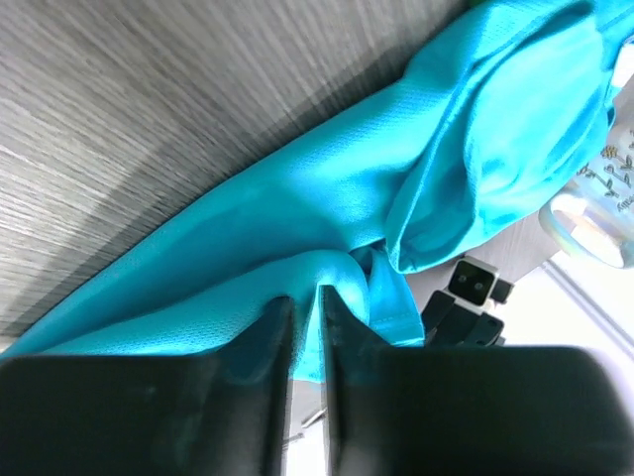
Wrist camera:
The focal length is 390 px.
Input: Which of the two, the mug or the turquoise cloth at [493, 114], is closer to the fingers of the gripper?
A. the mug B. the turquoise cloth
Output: B
